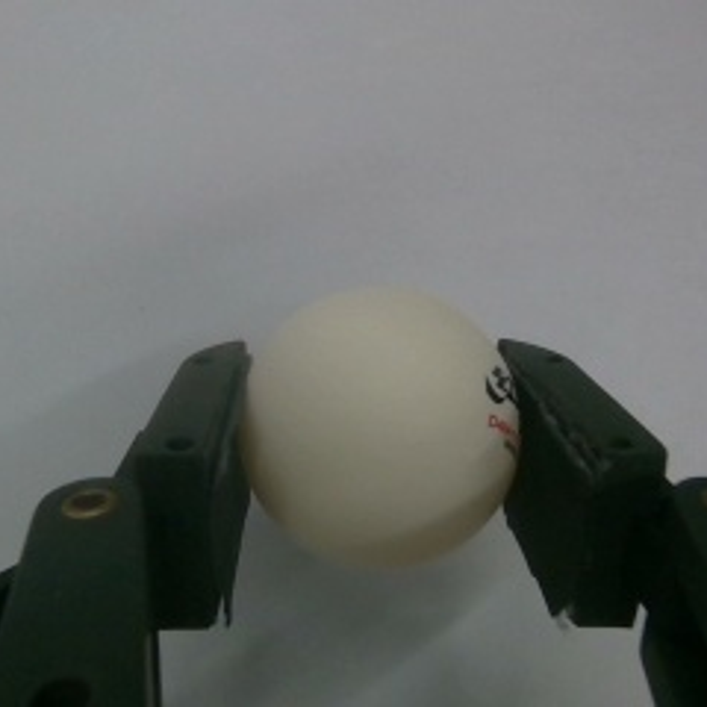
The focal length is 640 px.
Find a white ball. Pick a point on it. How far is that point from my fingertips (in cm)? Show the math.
Where the fingertips would meet: pixel (364, 396), depth: about 11.4 cm
White ball: pixel (375, 431), depth: about 6.9 cm
Forward = object depth - fingertip depth = 6.9 - 11.4 = -4.5 cm
Right of the fingertips: about -0.2 cm
Down from the fingertips: about 0.1 cm
Distance = sqrt(forward^2 + right^2 + down^2) = sqrt((-4.5)^2 + (-0.2)^2 + 0.1^2) = 4.5 cm
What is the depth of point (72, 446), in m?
0.12
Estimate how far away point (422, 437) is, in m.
0.07
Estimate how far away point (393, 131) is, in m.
0.19
